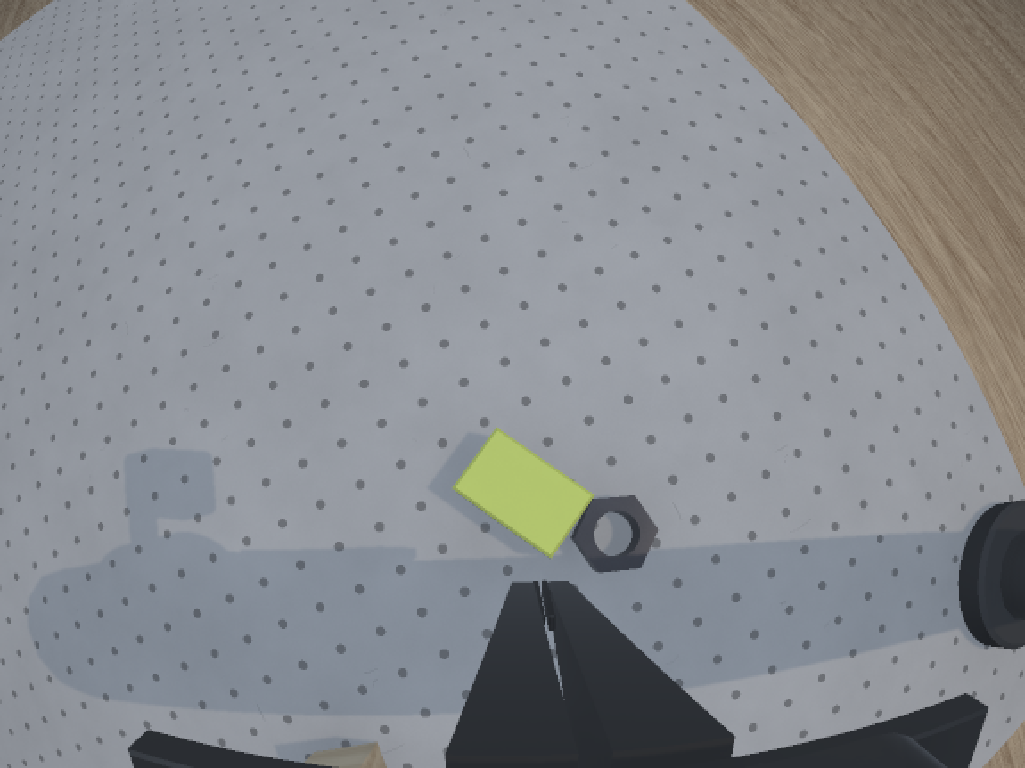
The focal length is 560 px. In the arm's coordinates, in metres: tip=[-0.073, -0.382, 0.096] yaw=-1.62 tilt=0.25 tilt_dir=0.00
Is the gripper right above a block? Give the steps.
Block: at (523, 492)
Where the gripper would land: (529, 567)
Error right in the picture ≈ -0.004 m
Error up in the picture ≈ 0.033 m
Picture right, in the arm's axes = (cos(yaw), sin(yaw)) = (cos(-1.62), sin(-1.62)) = (-0.049, -0.999)
Picture up, in the arm's axes = (-sin(yaw), cos(yaw)) = (0.999, -0.049)
Move = error right × picture right + error up × picture up = -0.004 × (-0.049, -0.999) + 0.033 × (0.999, -0.049) = (0.033, 0.002) m
Goal = tip + move = (-0.073, -0.382) + (0.033, 0.002) = (-0.040, -0.380) m
Length of the move = √(0.033² + 0.002²) = 0.033 m
Lined up (within 0.02 m)? 0.033 ≥ 0.02, so no
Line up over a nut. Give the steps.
Nut: at (637, 542)
Where the gripper would land: (529, 567)
Error right in the picture ≈ 0.047 m
Error up in the picture ≈ 0.010 m
Picture right, in the arm's axes = (cos(yaw), sin(yaw)) = (cos(-1.62), sin(-1.62)) = (-0.049, -0.999)
Picture up, in the arm's axes = (-sin(yaw), cos(yaw)) = (0.999, -0.049)
Move = error right × picture right + error up × picture up = 0.047 × (-0.049, -0.999) + 0.010 × (0.999, -0.049) = (0.008, -0.047) m
Goal = tip + move = (-0.073, -0.382) + (0.008, -0.047) = (-0.065, -0.429) m
Length of the move = √(0.008² + (-0.047)²) = 0.048 m
Lined up to begin with (within 0.02 m)? 0.048 ≥ 0.02, so no
